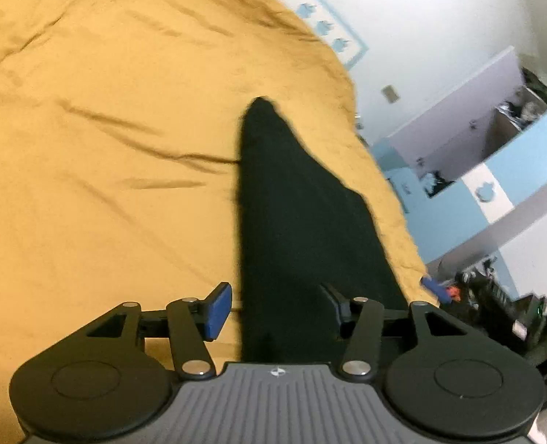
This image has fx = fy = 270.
Looking at this photo, what's the depth of the mustard-yellow bed cover located at (104, 162), in cm? Number only.
19.8

The point at (380, 156) is how far from the camera, in cm? Number only.
225.1

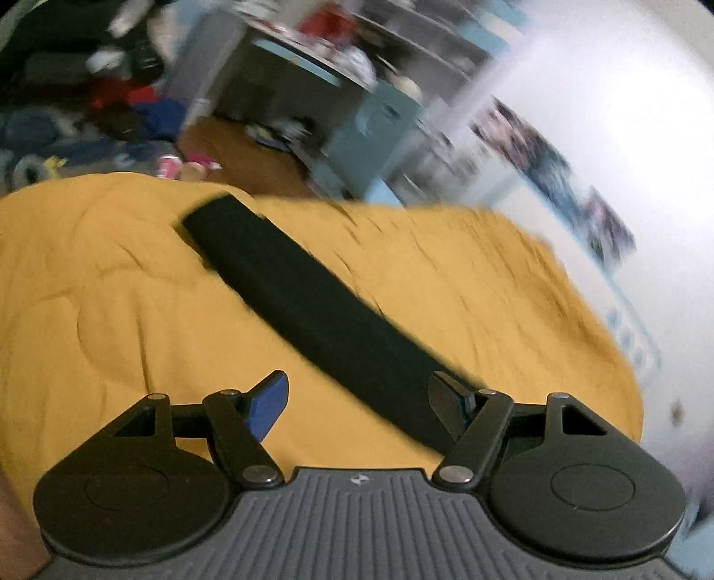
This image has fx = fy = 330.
Looking at this photo, what's the depth of the floor located at (238, 157), in cm? Number only.
186.2

The blue cabinet located at (371, 134) is how far from the camera, in cm? Number only.
111.6

